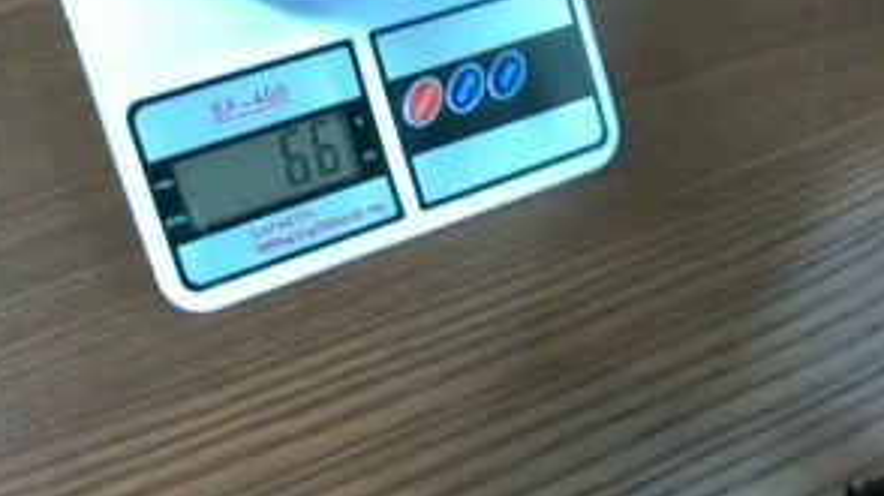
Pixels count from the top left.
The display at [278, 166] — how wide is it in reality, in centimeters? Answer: about 2.2 centimeters
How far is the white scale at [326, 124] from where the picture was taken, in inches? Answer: about 11.3 inches
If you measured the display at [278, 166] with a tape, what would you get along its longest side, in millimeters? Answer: about 51 millimeters
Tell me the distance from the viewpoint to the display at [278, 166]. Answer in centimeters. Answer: about 28.2 centimeters
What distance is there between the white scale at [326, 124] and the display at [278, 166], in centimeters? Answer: about 1.9 centimeters
